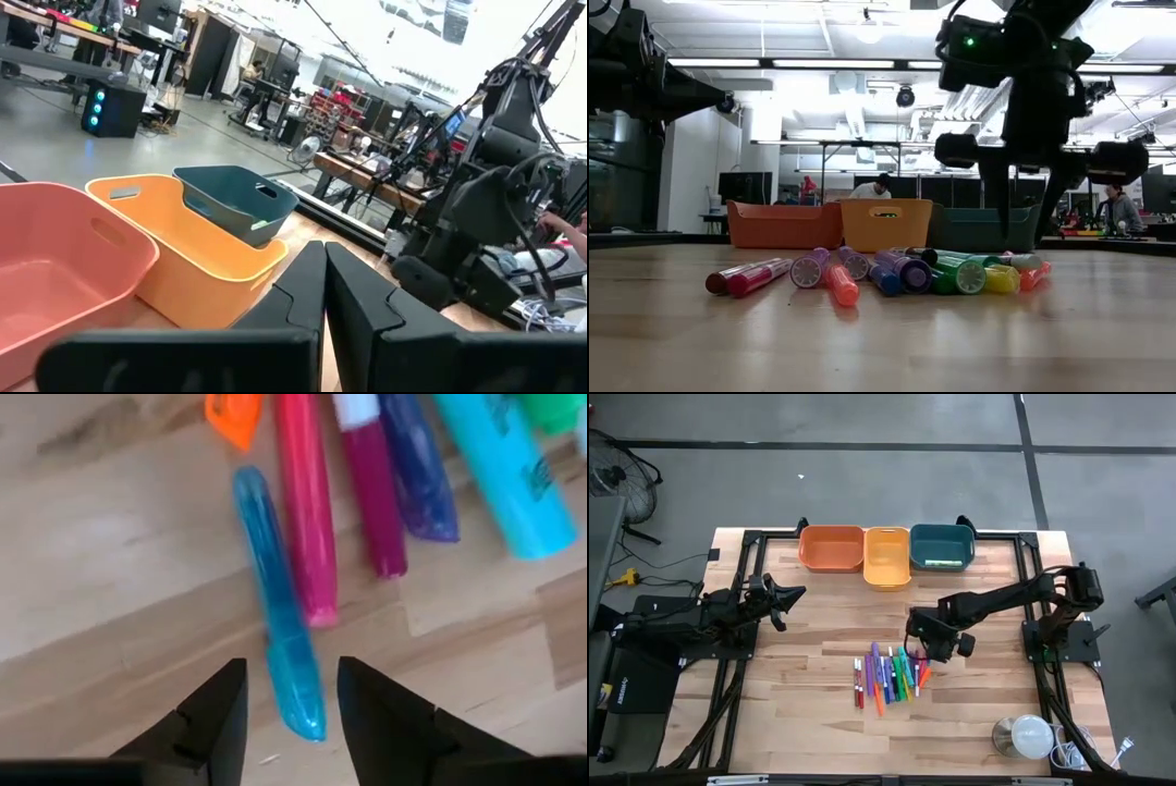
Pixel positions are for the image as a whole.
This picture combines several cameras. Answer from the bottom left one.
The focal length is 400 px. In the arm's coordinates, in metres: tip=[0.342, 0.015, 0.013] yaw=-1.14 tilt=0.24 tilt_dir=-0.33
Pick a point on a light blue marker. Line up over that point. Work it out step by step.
Light blue marker: at (278, 601)
Where the gripper would land: (284, 655)
Gap right in the picture: about -0.002 m
Gap up in the picture: about 0.017 m
Picture right, in the arm's axes = (cos(yaw), sin(yaw)) = (cos(-1.14), sin(-1.14)) = (0.418, -0.909)
Picture up, in the arm's axes = (-sin(yaw), cos(yaw)) = (0.909, 0.418)
Move = gap right * picture right + gap up * picture up = -0.002 * (0.418, -0.909) + 0.017 * (0.909, 0.418) = (0.015, 0.009) m
Target = tip + move = (0.342, 0.015) + (0.015, 0.009) = (0.357, 0.024) m
Length of the move = sqrt(0.015^2 + 0.009^2) = 0.017 m
Lined up before moving (within 0.02 m)? 0.017 < 0.02, so yes
